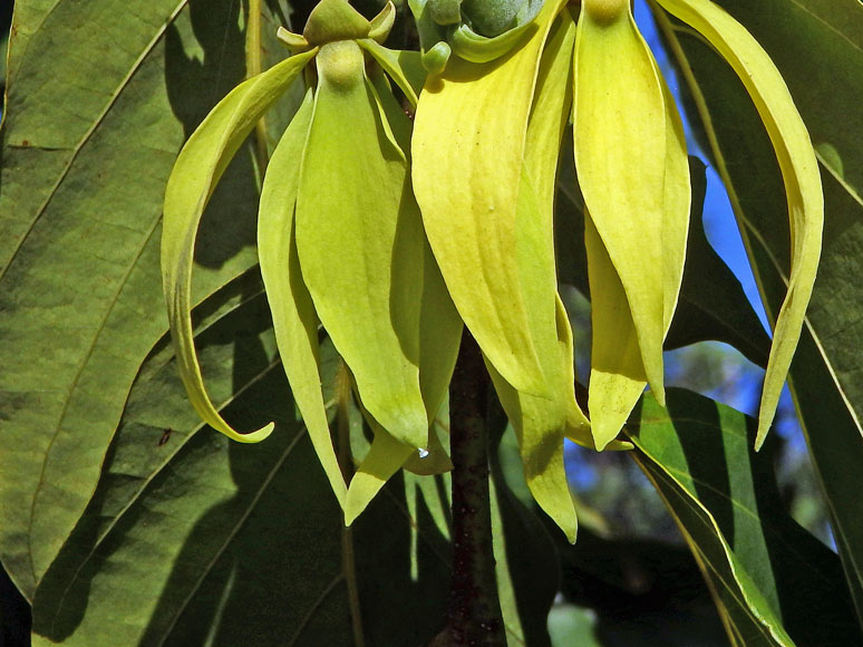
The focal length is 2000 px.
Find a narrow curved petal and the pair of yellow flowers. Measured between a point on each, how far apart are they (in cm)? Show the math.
Narrow curved petal: pixel (787, 163), depth ≈ 28.0 cm
Pair of yellow flowers: pixel (478, 221), depth ≈ 27.1 cm
Difference across the image ≈ 4.4 cm
Depth difference = 28.0 - 27.1 = 0.9 cm
Distance = sqrt(difference across the image^2 + depth difference^2) = sqrt(4.4^2 + 0.9^2) = 4.5 cm
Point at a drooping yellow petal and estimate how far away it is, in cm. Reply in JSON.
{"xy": [544, 298], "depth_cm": 27.4}
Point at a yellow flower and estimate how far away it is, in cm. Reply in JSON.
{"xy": [620, 194], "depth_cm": 27.7}
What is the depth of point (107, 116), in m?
0.369
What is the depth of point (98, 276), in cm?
37.4
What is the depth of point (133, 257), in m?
0.374
